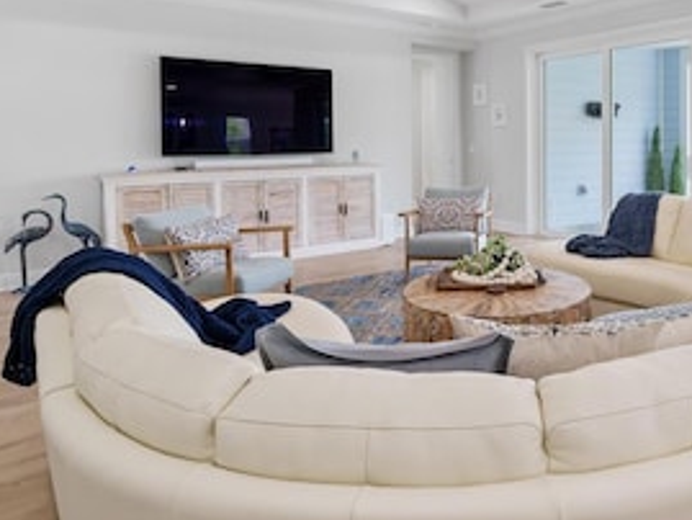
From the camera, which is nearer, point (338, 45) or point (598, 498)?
point (598, 498)

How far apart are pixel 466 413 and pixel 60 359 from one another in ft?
3.74

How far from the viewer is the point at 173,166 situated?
6.48 m

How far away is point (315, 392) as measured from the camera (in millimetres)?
1130

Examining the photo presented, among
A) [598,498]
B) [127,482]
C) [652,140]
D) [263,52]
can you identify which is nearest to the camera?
[598,498]

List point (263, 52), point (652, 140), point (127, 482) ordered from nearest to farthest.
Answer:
point (127, 482) → point (652, 140) → point (263, 52)

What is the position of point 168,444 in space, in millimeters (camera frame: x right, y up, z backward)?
(-259, -291, -1219)

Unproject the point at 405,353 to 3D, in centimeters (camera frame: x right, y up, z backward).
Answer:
(14, -18, -129)

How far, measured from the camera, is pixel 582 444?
0.98 metres

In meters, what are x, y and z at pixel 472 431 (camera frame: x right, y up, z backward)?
(0.21, -0.27, -1.00)

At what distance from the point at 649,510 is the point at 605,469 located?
87 mm

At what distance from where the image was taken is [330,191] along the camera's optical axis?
22.1ft

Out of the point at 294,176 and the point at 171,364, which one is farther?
the point at 294,176

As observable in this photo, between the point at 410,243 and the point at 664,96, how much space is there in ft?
9.66

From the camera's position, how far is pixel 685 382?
1018mm

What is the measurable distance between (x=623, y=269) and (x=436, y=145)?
489cm

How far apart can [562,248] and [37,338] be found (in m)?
3.15

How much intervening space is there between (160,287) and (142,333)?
0.98 meters

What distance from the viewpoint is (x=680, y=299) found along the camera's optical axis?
3.03 meters

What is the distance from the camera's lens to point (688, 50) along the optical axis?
479cm

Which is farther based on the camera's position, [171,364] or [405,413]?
[171,364]

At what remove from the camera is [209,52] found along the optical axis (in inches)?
253

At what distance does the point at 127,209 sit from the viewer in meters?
5.97
